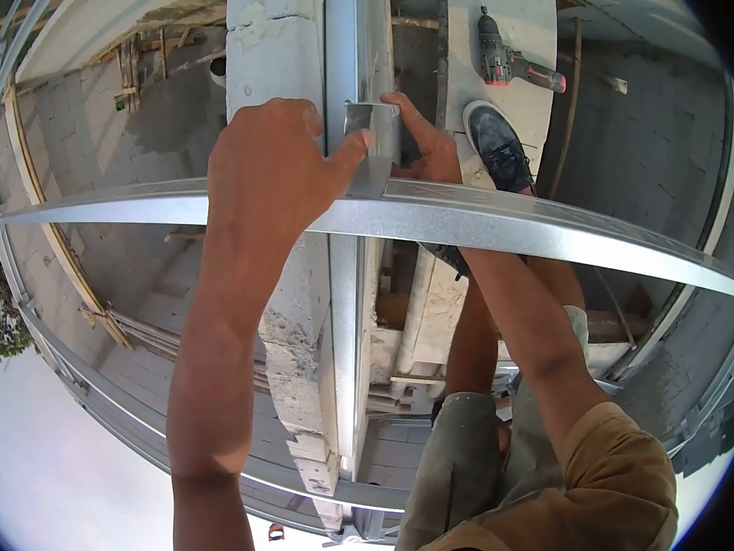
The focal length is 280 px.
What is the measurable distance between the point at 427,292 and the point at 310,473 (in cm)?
61.5

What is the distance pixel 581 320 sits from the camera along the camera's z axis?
0.332m

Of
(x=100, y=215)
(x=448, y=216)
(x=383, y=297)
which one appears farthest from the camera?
(x=383, y=297)

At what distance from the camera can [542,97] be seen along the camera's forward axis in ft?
1.447

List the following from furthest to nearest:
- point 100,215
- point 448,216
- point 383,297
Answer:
point 383,297 > point 100,215 > point 448,216

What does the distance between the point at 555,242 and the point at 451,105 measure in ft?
1.450

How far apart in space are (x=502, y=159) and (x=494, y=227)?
0.391m

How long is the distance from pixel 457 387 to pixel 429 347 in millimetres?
594

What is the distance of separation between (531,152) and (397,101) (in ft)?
1.545

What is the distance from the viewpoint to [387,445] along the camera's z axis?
169.1 cm

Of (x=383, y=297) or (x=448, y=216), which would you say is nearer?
(x=448, y=216)

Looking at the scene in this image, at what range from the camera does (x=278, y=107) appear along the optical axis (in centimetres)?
13.6

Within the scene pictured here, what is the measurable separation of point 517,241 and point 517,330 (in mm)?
119

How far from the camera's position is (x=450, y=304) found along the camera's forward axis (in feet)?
2.884

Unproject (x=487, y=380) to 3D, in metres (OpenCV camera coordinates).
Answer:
(0.235, 0.201, 0.480)

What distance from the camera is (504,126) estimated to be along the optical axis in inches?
18.51

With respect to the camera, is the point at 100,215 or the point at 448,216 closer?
the point at 448,216

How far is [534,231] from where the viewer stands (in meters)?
0.205

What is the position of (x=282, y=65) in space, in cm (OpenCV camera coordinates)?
(-6.9, -18.2, 18.5)

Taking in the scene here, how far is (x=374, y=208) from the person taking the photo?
221 millimetres

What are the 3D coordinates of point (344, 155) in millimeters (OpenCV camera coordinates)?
(-15, -82, 181)

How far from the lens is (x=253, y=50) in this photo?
6.94 inches
